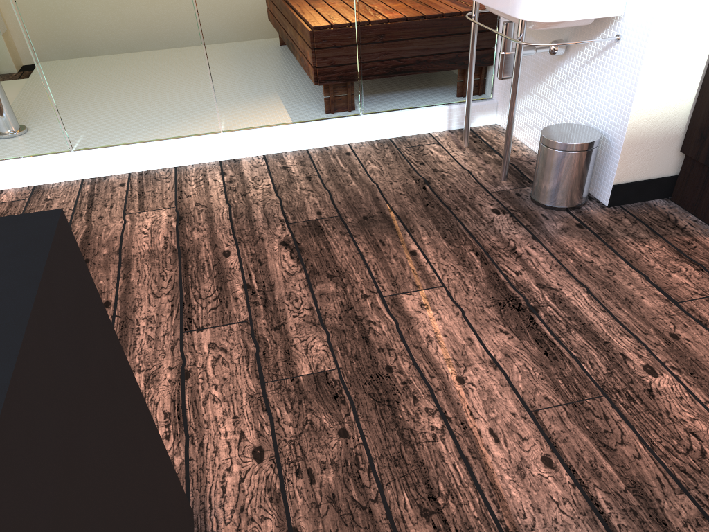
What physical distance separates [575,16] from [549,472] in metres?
1.53

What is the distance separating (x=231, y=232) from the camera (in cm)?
238

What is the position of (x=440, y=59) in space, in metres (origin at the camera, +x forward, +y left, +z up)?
(2.97, -0.41, 1.12)

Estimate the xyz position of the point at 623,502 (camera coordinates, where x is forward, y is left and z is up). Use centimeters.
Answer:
(134, -59, -46)

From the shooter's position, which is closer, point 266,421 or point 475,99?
point 266,421

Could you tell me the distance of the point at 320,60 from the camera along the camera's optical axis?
9.31 ft

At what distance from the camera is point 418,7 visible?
2.80 m

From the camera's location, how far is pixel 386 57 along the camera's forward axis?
2.90 meters

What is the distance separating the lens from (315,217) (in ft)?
8.03

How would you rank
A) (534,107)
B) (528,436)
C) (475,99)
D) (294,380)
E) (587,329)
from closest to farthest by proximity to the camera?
(528,436) < (294,380) < (587,329) < (534,107) < (475,99)

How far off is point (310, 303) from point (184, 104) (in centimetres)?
137

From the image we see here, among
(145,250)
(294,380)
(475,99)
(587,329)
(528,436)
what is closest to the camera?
(528,436)

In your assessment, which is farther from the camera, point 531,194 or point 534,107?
point 534,107

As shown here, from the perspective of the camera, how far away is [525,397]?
160 centimetres

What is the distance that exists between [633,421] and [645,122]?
1.22 m

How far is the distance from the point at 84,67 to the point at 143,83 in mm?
243

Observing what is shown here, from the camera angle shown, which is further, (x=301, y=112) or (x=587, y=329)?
(x=301, y=112)

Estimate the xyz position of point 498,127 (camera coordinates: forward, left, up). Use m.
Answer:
(3.18, -0.75, 0.85)

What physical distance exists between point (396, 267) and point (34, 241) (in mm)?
1467

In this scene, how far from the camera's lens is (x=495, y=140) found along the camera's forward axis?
3026 mm

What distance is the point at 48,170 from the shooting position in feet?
9.22

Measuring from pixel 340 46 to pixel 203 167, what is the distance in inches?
33.6

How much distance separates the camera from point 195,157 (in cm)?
294
